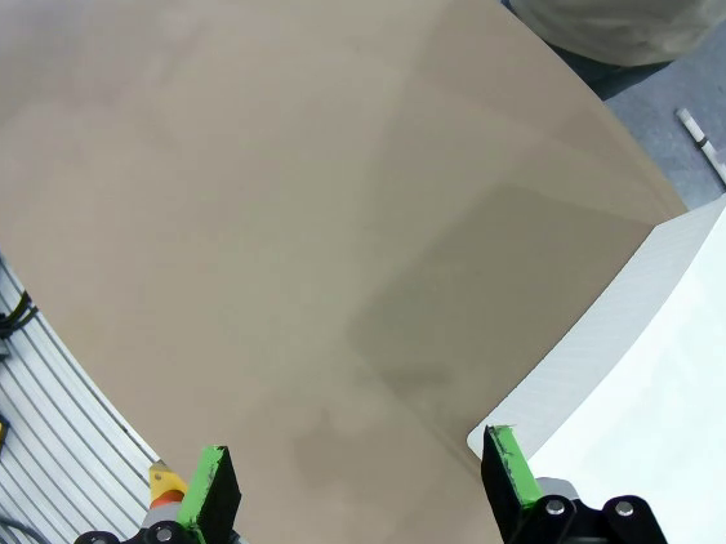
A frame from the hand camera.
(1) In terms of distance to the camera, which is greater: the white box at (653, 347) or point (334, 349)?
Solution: point (334, 349)
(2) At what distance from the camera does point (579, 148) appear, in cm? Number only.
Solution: 39.7
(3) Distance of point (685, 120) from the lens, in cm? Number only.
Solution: 129.7
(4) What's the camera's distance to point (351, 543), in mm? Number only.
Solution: 385
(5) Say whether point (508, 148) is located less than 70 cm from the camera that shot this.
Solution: yes
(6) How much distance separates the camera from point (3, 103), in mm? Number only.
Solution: 466
